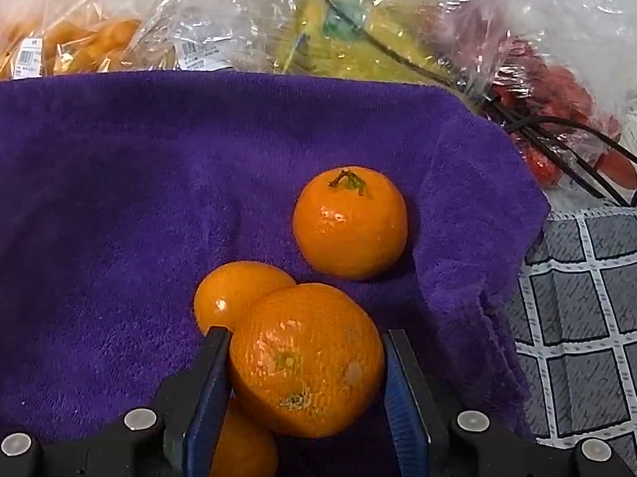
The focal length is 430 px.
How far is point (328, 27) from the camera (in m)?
0.22
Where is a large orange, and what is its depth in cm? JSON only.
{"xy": [304, 349], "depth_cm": 9.9}
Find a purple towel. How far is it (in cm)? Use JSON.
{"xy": [112, 190], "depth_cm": 19.9}
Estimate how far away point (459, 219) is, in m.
0.15
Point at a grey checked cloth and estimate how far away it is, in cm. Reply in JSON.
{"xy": [600, 315], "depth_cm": 15.3}
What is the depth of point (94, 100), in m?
0.22
